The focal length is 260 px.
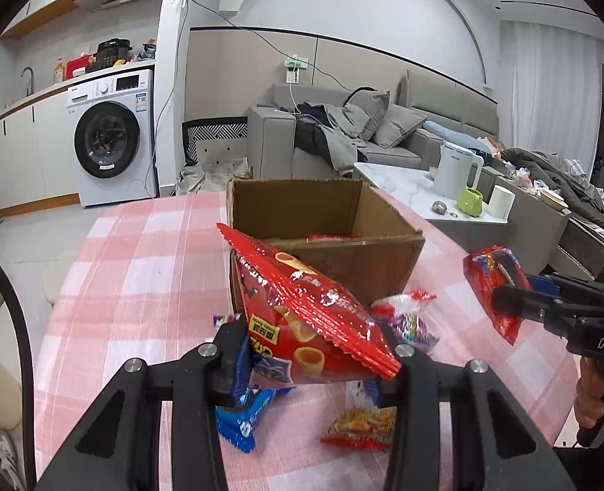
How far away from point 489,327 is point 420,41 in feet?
9.693

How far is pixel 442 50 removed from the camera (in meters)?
1.958

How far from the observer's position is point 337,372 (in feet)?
0.265

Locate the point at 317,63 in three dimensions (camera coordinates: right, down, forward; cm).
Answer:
(12.6, -156.2, 179.8)

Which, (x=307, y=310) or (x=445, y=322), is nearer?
(x=307, y=310)

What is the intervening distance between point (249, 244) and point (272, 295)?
27mm

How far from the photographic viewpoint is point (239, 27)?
4.767 ft

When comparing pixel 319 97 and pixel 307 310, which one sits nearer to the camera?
pixel 307 310

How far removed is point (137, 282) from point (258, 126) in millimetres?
1358

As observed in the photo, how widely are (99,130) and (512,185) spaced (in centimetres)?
245.7

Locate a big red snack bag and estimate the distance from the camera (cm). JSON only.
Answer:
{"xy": [309, 307], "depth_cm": 8.4}

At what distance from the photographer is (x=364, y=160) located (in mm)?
1562

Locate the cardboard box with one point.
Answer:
[326,232]

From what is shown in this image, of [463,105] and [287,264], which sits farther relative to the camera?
[463,105]

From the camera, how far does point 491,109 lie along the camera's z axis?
8.094 feet

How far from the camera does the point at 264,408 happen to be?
0.576 feet

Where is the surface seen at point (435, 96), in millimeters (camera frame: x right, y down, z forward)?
(1441, -1599, 2148)

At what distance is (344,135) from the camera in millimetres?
1528

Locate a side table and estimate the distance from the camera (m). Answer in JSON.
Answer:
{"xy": [397, 182], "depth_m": 1.051}

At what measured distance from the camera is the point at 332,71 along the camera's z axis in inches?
73.52

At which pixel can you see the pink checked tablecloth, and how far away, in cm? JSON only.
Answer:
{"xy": [147, 274], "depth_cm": 31.7}
